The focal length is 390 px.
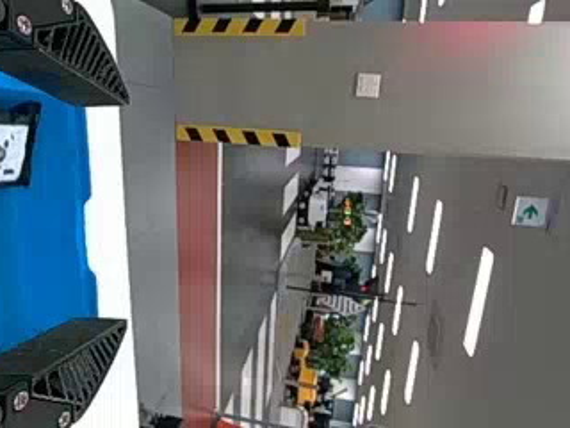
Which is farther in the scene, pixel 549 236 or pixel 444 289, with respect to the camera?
pixel 444 289

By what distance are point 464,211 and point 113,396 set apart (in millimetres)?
5448

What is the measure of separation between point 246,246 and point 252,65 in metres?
2.794

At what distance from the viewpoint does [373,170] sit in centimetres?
1411.3

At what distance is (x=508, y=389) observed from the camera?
3572 millimetres

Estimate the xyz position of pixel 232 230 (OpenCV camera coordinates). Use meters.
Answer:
(-0.562, 0.180, 4.078)

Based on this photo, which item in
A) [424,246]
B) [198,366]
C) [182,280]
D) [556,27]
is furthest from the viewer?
[424,246]

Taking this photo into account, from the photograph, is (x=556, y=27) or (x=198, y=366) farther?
(x=198, y=366)

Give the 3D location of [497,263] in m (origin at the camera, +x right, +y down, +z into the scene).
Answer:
(2.201, 0.509, 4.079)

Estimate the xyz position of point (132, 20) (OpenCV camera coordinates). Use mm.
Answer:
(-750, -952, 1847)

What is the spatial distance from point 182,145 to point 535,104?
215.0 centimetres

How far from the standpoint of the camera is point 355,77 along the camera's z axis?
2.175 metres

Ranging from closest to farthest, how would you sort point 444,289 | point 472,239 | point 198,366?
point 198,366, point 472,239, point 444,289

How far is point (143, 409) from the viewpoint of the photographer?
7.037 feet

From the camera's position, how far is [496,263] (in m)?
4.113

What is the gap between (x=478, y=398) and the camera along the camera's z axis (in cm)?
426.4

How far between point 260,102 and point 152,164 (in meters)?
0.734

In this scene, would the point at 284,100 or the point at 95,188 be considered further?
the point at 284,100

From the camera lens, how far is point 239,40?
7.320 feet

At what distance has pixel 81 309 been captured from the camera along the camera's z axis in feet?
1.368

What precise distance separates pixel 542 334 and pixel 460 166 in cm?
314.1

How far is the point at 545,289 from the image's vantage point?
3100 mm

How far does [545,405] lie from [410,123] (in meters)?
2.421
